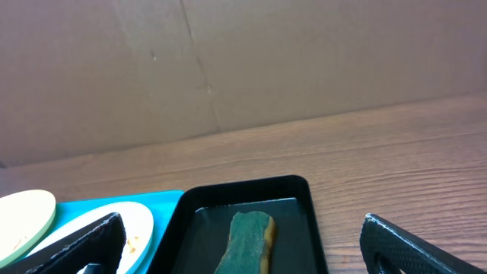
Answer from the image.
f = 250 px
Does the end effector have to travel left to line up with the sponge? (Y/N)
N.
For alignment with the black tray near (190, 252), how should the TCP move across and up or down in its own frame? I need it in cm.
Left by 6.6 cm / down by 19.6 cm.
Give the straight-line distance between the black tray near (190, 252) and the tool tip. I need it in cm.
25.7 cm.
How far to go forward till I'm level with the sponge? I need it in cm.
15.6 cm.
